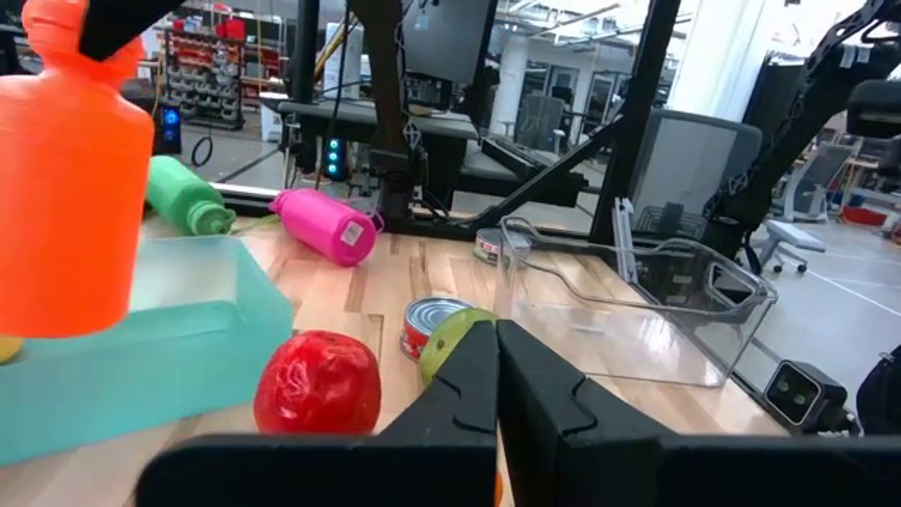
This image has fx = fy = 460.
Please report the left/right offset of the can @ (427, 311) from the gripper. (Unit: m) Tell me briefly.
My estimate is 0.038 m left.

Please report the left/right offset of the apple @ (317, 396) from the gripper. (Unit: m) Tell me briefly.
My estimate is 0.091 m left.

Please report the left/right offset of the orange bottle from the gripper. (Unit: m) Tell me briefly.
My estimate is 0.207 m left.

In the wrist cam view, is the orange bottle up or down from where the gripper points, and by how much? (Unit: m) Tell me briefly.
Around 0.036 m up, I think.

In the direction the fingers point, how far is the orange bottle ahead of the jaws? (Unit: m) Tell me briefly.
0.145 m ahead.

Looking at this photo, what's the depth of the can @ (427, 311)? (Unit: m) Tell me briefly.
The can @ (427, 311) sits about 0.442 m away.

How far ahead of the fingertips, along the approach axis, is the apple @ (317, 396)? (Unit: m) Tell me briefly.
0.127 m along the approach axis.

